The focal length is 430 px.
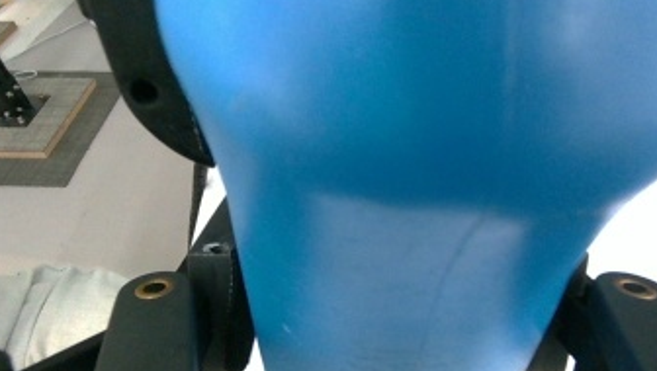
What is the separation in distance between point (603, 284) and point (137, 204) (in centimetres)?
118.3

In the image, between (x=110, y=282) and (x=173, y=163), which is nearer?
(x=110, y=282)

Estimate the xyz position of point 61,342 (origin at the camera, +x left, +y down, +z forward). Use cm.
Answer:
(23.8, 14.0, 37.4)

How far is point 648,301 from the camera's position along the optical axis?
67 millimetres

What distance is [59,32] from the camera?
1.655m

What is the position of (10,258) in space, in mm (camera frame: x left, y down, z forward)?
(760, 175, 1005)

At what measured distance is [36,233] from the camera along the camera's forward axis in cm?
105.3

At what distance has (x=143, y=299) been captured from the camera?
0.068m

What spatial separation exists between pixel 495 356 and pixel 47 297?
0.455 meters

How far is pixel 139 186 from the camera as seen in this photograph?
1160mm

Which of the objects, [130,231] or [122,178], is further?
[122,178]

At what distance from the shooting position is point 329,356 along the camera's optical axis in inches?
2.74

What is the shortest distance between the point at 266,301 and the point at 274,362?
20 millimetres

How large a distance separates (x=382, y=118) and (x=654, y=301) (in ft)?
0.197

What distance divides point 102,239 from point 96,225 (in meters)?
0.052

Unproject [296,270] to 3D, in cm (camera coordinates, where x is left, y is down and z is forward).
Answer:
(0.4, 1.2, 5.8)

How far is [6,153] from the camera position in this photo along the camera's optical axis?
1.213 meters

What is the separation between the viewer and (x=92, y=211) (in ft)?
3.610

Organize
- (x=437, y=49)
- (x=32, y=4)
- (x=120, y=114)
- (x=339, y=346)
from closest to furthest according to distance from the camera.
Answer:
(x=437, y=49), (x=339, y=346), (x=120, y=114), (x=32, y=4)

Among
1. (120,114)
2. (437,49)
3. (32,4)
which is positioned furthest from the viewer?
(32,4)

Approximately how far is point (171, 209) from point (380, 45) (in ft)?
3.772

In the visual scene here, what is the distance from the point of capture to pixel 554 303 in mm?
65
